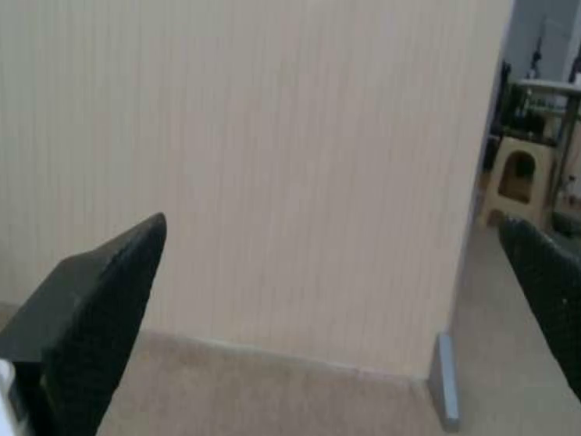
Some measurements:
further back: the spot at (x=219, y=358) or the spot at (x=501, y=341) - the spot at (x=501, y=341)
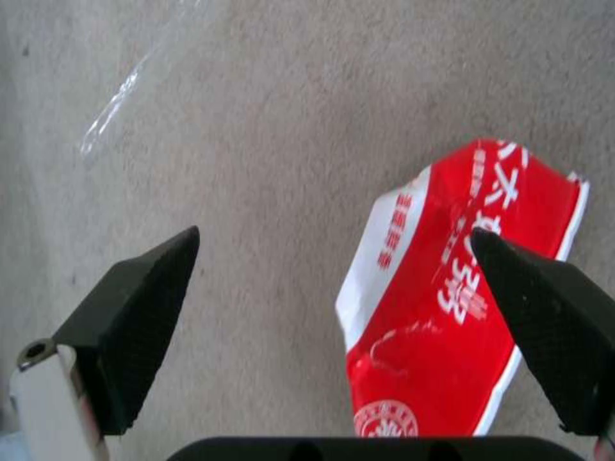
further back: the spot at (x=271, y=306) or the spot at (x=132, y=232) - the spot at (x=132, y=232)
